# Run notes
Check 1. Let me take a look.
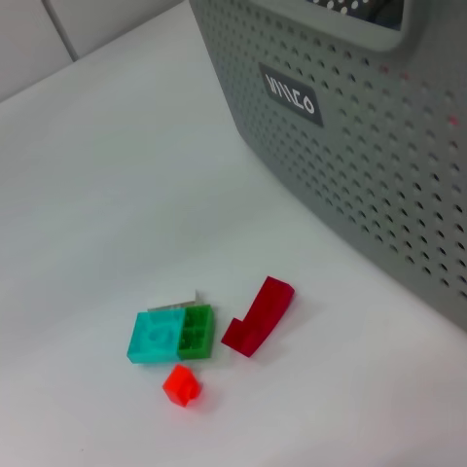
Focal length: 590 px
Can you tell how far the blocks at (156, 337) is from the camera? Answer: Approx. 34.0 centimetres
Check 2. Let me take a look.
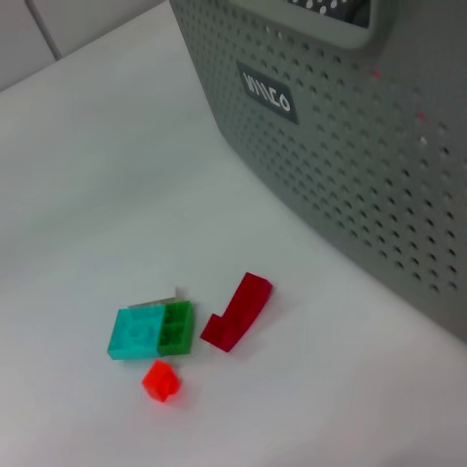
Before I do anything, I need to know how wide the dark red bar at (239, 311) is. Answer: Approx. 1.7 centimetres
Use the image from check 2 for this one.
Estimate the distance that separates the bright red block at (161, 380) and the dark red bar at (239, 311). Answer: Approx. 5.7 centimetres
